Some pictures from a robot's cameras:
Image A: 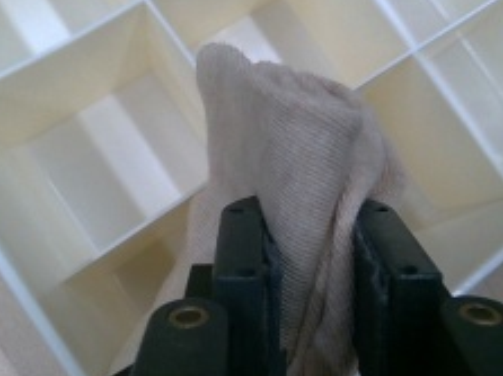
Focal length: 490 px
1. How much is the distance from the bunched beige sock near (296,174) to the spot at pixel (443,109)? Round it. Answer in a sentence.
A string stretched from the bunched beige sock near (296,174) to the spot at pixel (443,109) would measure 10 cm.
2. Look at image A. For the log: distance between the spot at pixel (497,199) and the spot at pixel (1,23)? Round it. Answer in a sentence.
In the real scene, the spot at pixel (497,199) and the spot at pixel (1,23) are separated by 19 cm, point to point.
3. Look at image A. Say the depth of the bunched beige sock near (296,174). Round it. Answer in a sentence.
Along the camera's viewing axis, the bunched beige sock near (296,174) is 9 cm out.
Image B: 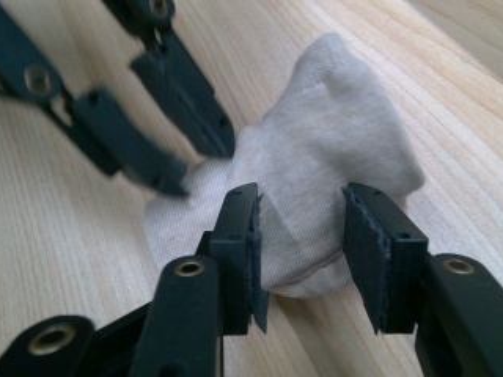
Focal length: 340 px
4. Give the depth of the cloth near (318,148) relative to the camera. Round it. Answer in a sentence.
Measured from the camera, the cloth near (318,148) is 9 cm away.
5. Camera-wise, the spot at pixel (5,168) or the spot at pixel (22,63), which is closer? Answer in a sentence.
In the depth comparison of the spot at pixel (5,168) and the spot at pixel (22,63), the closer one is the spot at pixel (22,63).
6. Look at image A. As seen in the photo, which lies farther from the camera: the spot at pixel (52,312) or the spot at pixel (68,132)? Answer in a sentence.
Of the spot at pixel (52,312) and the spot at pixel (68,132), the one with the larger depth is the spot at pixel (68,132).
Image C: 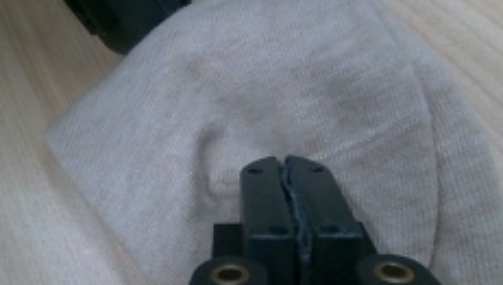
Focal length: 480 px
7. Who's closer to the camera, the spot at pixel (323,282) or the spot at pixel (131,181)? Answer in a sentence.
Comparing the spot at pixel (323,282) and the spot at pixel (131,181), the smaller distance from the camera belongs to the spot at pixel (323,282).
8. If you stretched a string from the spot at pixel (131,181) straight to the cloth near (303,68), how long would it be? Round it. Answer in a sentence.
The estimated distance from the cloth near (303,68) to the spot at pixel (131,181) is 4 cm.
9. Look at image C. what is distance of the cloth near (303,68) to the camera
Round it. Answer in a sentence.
The cloth near (303,68) sits 10 cm from the camera.
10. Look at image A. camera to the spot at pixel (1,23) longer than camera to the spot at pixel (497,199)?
yep
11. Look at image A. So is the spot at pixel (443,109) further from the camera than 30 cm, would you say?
nope
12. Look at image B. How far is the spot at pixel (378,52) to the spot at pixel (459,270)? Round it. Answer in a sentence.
The distance separating the spot at pixel (378,52) and the spot at pixel (459,270) is roughly 12 cm.
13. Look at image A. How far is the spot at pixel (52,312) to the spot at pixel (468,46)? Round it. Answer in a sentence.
The distance separating the spot at pixel (52,312) and the spot at pixel (468,46) is roughly 19 cm.
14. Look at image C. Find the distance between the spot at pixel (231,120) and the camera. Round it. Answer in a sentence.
The photo places the spot at pixel (231,120) at a depth of 10 cm.
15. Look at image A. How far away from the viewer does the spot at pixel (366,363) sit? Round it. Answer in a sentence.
The scene depth at the spot at pixel (366,363) is 8 cm.
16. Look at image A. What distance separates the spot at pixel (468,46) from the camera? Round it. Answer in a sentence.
The spot at pixel (468,46) has a depth from the camera of 21 cm.
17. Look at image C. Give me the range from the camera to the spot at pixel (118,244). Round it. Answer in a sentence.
Along the camera's viewing axis, the spot at pixel (118,244) is 12 cm out.
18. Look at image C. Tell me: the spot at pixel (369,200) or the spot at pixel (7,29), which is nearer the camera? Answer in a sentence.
Of the spot at pixel (369,200) and the spot at pixel (7,29), the camera is closer to the spot at pixel (369,200).
